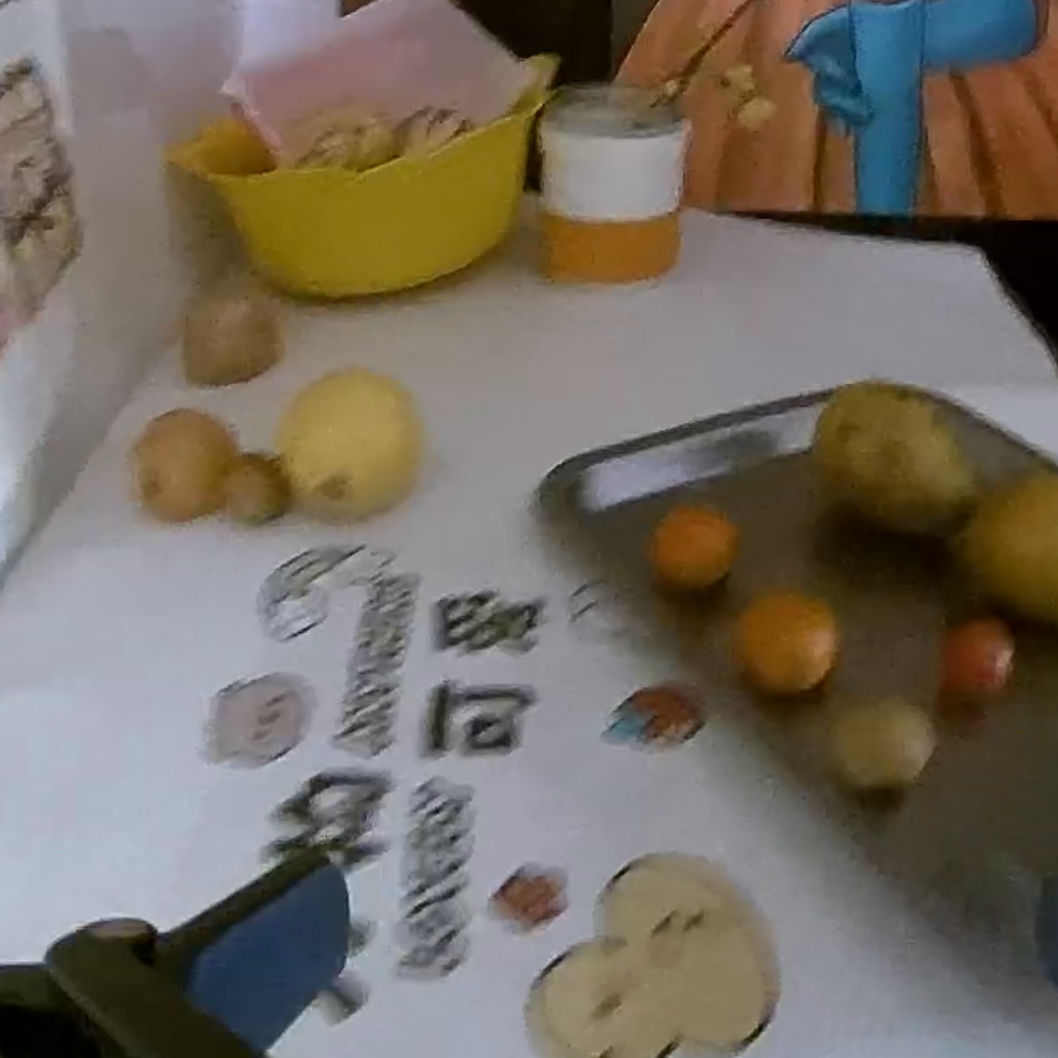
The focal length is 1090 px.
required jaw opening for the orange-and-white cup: 7.6 cm
